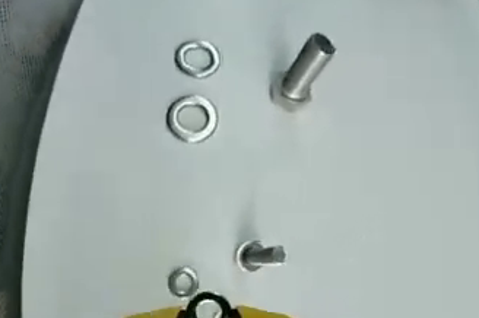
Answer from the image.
Give your best guess for how wide the small steel washer located at (x=189, y=47) is. Reply in plain English.
=> Somewhere near 3.5 centimetres.
